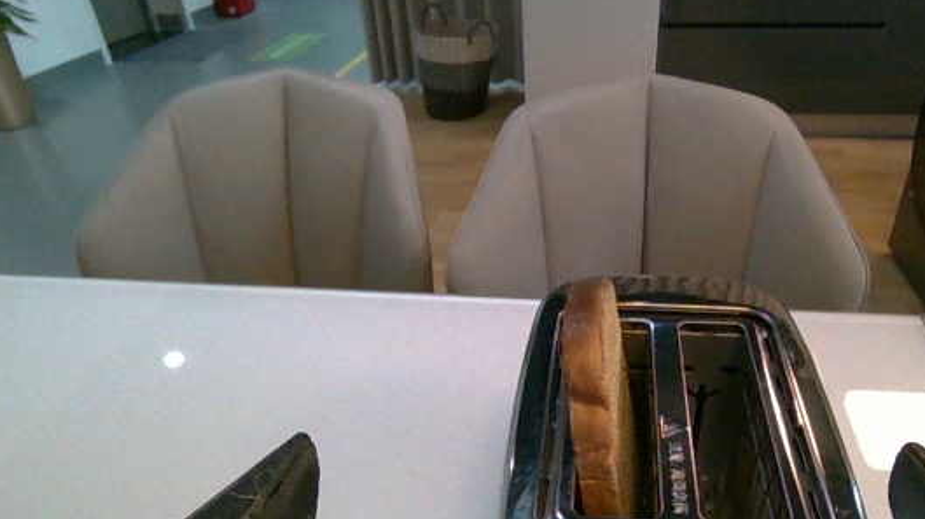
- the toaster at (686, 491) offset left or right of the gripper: Right 2.0 inches.
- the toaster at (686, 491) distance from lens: 11.7 inches.
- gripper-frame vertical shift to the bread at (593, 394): Down 4.5 inches.
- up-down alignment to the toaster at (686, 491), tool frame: Down 5.8 inches.
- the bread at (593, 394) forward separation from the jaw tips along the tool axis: 6.6 inches.
